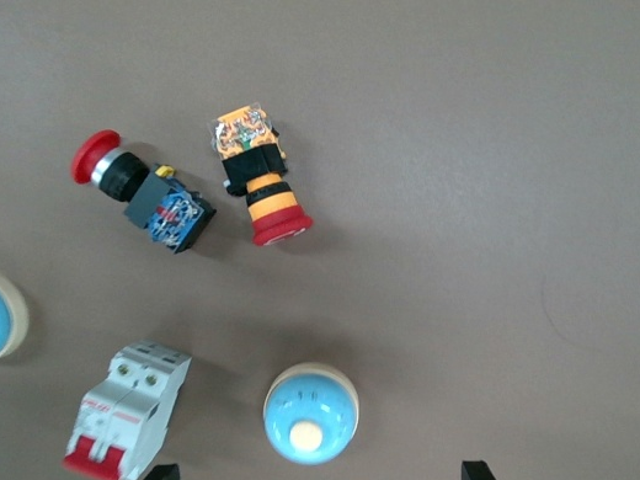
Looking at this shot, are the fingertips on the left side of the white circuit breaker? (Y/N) N
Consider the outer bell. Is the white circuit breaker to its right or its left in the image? Left
